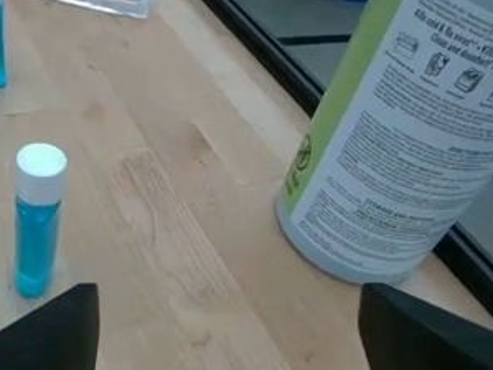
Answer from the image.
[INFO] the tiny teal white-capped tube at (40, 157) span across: 0.019 m
